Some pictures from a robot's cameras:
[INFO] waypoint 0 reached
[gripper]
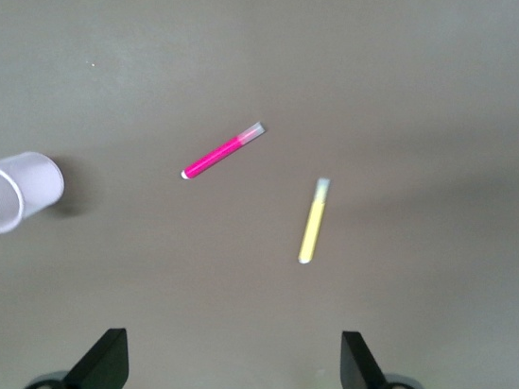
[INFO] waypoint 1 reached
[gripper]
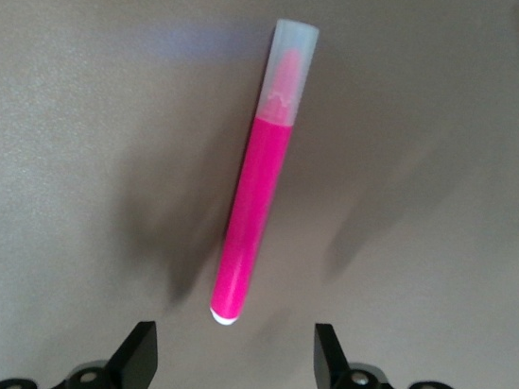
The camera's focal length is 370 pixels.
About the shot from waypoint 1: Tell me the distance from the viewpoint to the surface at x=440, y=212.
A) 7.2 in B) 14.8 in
A
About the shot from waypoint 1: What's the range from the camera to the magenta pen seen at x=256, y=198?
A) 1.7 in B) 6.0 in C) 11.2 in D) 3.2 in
B
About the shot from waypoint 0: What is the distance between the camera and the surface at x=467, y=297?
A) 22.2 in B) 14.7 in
A
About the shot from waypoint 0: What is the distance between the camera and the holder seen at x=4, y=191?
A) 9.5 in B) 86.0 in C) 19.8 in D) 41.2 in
C
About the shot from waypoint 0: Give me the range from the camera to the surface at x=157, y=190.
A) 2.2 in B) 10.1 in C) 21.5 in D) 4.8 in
C
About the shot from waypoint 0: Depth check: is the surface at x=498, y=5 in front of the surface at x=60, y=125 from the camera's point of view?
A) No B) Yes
B
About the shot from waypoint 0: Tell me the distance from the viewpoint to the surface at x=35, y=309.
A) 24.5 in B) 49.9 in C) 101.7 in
A
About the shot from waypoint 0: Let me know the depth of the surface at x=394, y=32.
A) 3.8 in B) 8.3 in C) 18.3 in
C
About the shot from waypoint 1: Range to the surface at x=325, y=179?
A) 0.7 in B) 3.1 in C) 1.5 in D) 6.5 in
D
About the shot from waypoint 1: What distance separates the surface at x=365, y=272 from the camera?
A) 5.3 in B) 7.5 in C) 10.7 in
B
